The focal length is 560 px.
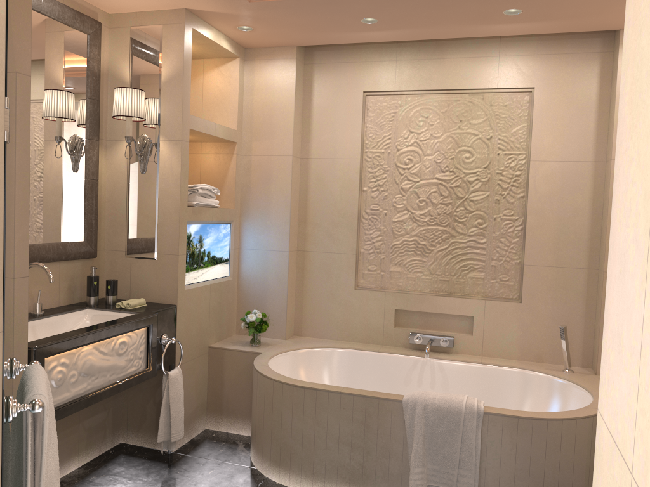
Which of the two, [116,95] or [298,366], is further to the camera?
[298,366]

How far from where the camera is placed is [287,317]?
3.81 m

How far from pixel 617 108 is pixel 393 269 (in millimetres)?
1622

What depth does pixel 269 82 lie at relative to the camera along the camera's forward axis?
3769 mm

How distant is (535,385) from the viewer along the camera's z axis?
328 cm

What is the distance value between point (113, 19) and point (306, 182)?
1533mm

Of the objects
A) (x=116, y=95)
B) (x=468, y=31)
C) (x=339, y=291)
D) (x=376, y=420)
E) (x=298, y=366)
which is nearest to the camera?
(x=376, y=420)

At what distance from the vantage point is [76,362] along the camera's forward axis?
2.40 meters

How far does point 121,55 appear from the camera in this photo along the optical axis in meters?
3.22

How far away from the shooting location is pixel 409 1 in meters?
2.86

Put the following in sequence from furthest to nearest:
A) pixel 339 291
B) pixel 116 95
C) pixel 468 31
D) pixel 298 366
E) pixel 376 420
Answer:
pixel 339 291 > pixel 298 366 > pixel 468 31 > pixel 116 95 > pixel 376 420

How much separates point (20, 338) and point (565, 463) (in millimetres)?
2286

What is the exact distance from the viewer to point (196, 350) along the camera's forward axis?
3.41 m

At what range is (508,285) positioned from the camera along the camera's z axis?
3.54 meters

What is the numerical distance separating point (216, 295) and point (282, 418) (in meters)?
1.05

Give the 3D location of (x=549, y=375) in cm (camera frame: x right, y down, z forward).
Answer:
(130, 76, 325)

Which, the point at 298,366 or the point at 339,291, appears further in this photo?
the point at 339,291

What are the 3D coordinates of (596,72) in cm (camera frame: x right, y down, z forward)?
(160, -101, 332)

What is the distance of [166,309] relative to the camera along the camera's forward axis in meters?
3.07

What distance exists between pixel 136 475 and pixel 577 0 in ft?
10.7

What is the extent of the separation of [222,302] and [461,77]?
6.93ft

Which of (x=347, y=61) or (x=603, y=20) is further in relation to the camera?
(x=347, y=61)

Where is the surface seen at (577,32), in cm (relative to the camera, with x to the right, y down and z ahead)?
(150, -126, 334)
